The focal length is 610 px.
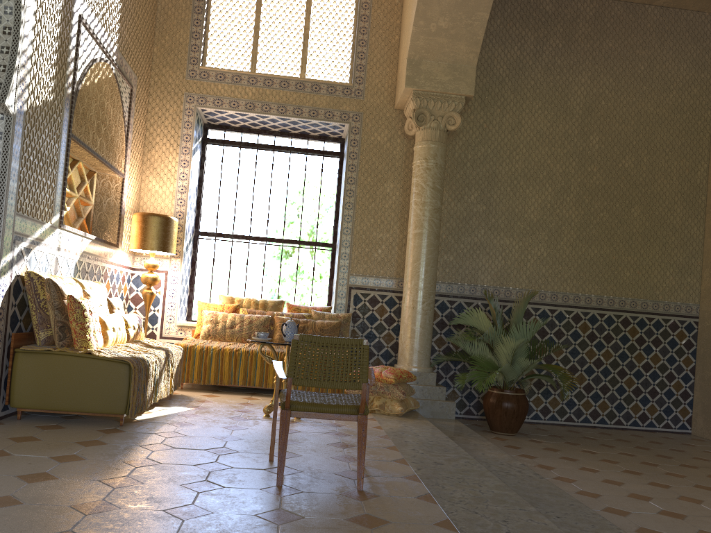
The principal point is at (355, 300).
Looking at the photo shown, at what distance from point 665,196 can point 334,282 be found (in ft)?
22.0

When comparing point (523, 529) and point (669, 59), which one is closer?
point (523, 529)

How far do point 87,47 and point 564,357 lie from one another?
948 cm

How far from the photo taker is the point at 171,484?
4.66m

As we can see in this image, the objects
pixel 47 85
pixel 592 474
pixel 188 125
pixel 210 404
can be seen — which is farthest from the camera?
pixel 188 125

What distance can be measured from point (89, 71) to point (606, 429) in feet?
34.9

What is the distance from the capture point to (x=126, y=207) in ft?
33.8

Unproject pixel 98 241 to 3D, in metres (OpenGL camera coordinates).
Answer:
(-3.76, 0.88, -9.02)

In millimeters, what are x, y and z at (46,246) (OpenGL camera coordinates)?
(-3633, 636, -7221)

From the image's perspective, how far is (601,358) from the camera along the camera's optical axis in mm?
11857

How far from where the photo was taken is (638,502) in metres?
6.65

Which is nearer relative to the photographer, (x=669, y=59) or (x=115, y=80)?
(x=115, y=80)

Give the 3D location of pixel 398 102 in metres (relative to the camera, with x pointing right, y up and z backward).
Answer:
(0.79, 3.62, -11.20)

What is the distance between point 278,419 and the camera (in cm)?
781

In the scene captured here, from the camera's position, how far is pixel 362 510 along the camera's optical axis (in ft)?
14.4

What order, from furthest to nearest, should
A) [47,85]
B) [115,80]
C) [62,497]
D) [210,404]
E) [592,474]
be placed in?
[115,80] > [210,404] > [592,474] > [47,85] > [62,497]

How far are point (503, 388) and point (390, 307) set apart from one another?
8.21ft

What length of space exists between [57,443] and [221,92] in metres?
7.62

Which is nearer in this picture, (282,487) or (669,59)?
(282,487)

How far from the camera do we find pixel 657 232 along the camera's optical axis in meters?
12.0

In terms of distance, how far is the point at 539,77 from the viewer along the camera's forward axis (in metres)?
11.9

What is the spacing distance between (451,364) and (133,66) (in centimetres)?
756

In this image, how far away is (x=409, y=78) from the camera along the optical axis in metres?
10.5
